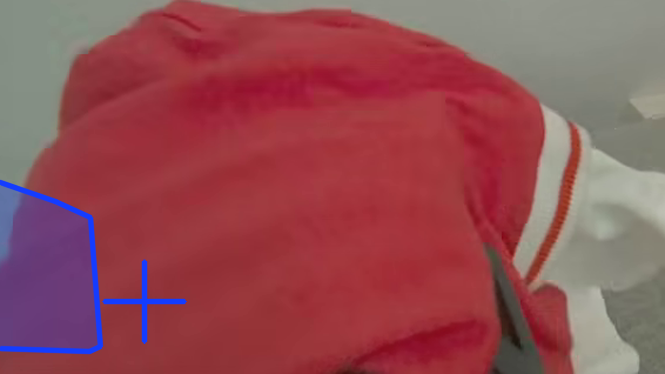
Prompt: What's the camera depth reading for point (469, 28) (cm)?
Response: The depth of point (469, 28) is 44cm.

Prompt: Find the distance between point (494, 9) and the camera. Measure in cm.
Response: The distance between the camera and point (494, 9) comes out to 43cm.

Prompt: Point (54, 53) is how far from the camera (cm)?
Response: Point (54, 53) has a depth from the camera of 41cm.

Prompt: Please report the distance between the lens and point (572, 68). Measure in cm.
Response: Relative to the camera, point (572, 68) sits at a depth of 48cm.

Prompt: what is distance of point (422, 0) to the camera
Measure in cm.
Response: The depth of point (422, 0) is 42cm.

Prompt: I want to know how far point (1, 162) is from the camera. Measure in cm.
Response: The z-distance from the camera to point (1, 162) is 47cm.

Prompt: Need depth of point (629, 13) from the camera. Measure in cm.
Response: From the lens, point (629, 13) is about 45cm away.

